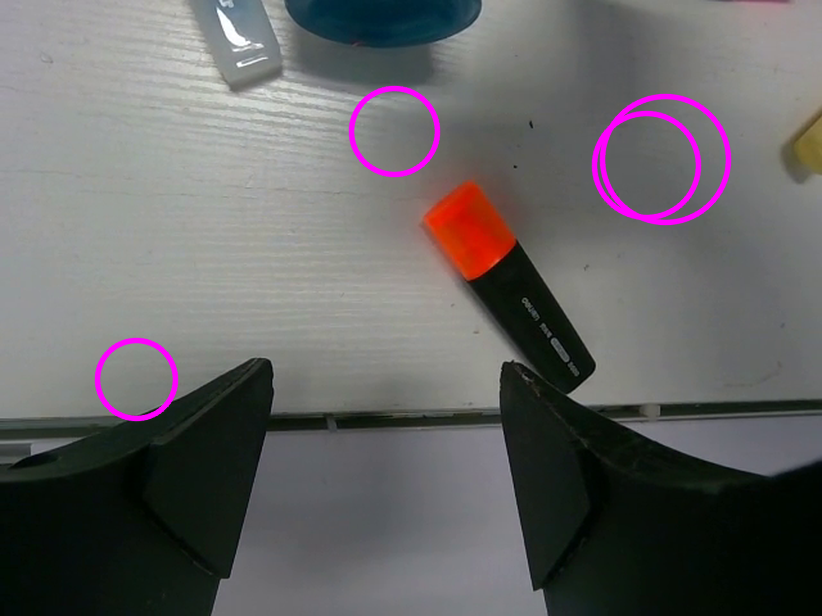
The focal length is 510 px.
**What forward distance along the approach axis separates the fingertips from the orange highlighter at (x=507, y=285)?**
6.1 cm.

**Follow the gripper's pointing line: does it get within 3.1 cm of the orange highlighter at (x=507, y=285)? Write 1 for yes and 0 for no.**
0

